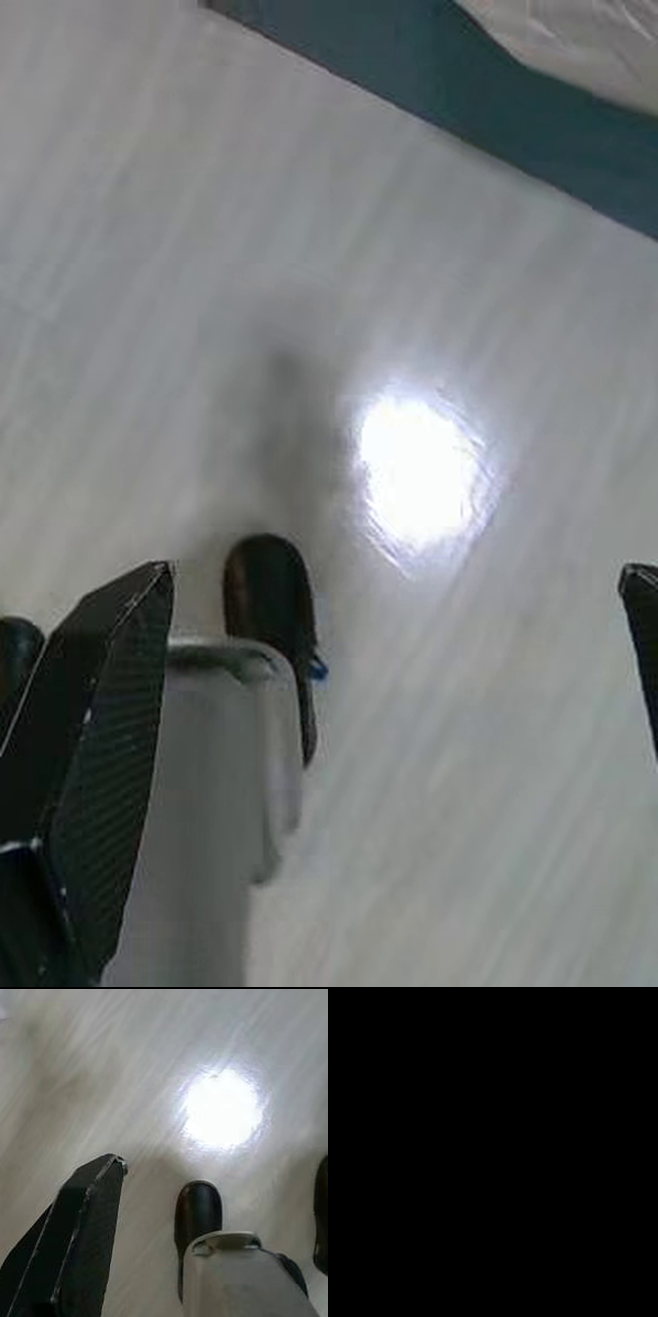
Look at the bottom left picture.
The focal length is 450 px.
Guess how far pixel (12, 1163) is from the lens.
65.5 centimeters
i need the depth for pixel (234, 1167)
65.1 centimeters
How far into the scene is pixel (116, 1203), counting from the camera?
11.0 centimeters
